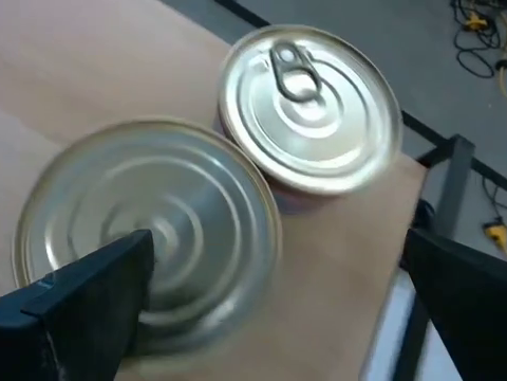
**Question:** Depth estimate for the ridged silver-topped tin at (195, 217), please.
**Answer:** 12.2 centimetres

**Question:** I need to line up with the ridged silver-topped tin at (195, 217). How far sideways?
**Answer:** 3.1 centimetres to the left

